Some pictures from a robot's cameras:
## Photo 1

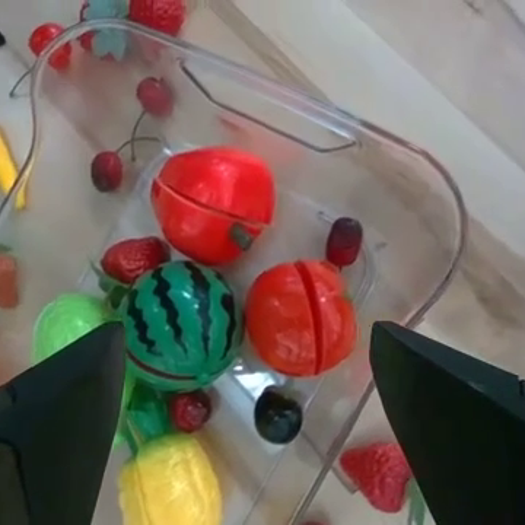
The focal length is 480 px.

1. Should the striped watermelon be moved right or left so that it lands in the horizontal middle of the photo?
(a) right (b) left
a
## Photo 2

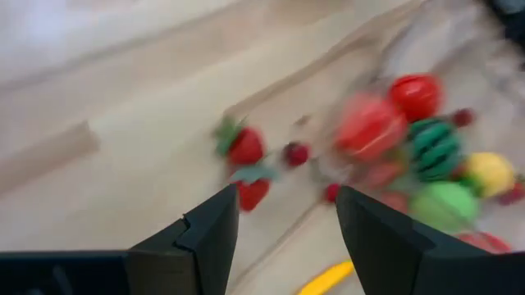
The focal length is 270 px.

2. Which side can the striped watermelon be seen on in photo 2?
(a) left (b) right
b
